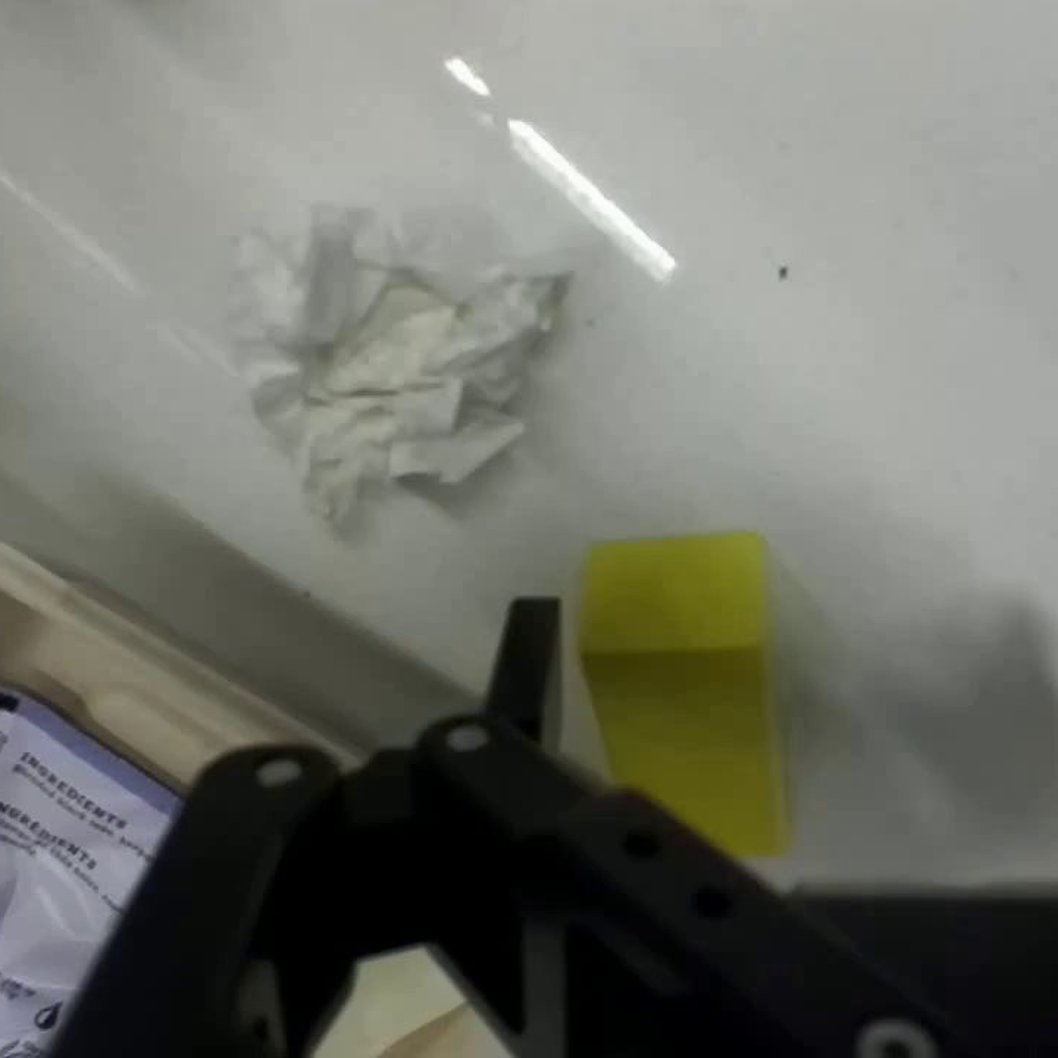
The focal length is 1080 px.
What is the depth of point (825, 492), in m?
0.179
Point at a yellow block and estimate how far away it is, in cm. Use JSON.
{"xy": [678, 612], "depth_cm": 17.2}
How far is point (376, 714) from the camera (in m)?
0.200
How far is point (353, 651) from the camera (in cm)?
19.6
